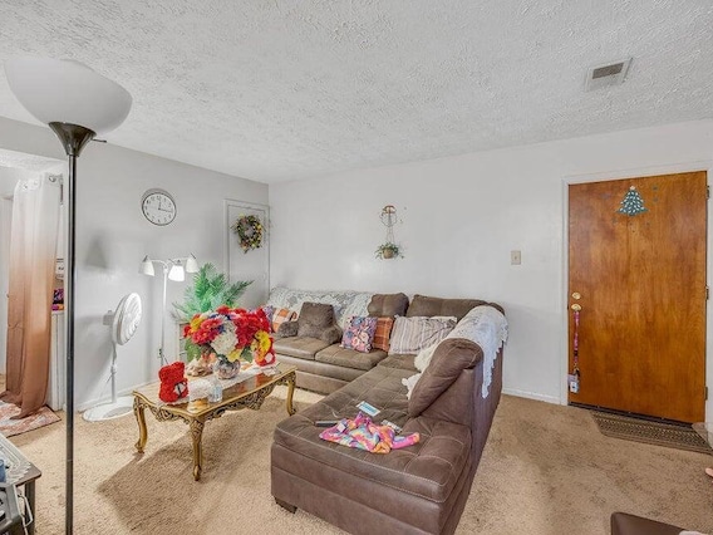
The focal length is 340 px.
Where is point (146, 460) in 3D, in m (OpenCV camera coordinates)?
(-1.41, 1.29, 2.28)

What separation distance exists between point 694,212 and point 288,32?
10.8ft

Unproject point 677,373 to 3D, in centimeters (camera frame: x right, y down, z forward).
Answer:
(263, 87, 275)

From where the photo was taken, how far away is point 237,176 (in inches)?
178

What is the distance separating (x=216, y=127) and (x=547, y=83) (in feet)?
8.11

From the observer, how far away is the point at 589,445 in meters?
2.46

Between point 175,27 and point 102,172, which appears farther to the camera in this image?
point 102,172

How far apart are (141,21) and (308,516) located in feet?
8.53

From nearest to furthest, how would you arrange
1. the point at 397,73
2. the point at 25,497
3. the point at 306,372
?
the point at 25,497, the point at 397,73, the point at 306,372

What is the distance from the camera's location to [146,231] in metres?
3.55

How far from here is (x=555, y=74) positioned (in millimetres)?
2009

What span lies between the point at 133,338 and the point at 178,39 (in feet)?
9.64

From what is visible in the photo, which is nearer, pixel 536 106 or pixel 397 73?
pixel 397 73

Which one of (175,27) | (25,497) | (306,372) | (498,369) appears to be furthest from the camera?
(306,372)

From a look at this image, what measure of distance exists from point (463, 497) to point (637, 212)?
2.71 metres

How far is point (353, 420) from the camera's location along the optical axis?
1932mm

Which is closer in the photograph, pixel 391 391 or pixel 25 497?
pixel 25 497

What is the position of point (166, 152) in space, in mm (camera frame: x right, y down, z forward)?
(-1968, -1187, 3510)

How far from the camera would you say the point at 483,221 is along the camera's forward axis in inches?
136

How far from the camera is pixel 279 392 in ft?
11.2

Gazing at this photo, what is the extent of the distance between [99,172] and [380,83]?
2777mm

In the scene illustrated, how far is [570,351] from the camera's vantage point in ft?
10.2

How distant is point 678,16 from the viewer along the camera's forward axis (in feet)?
5.00
